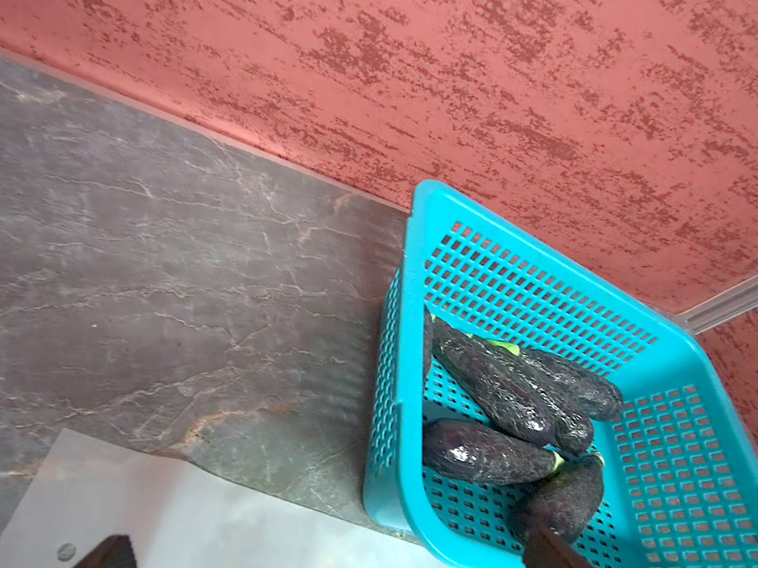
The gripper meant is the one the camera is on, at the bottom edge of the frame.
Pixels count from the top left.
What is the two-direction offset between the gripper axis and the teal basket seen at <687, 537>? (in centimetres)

30.5cm right and 21.6cm down

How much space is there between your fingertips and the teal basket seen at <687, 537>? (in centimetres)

40.8cm

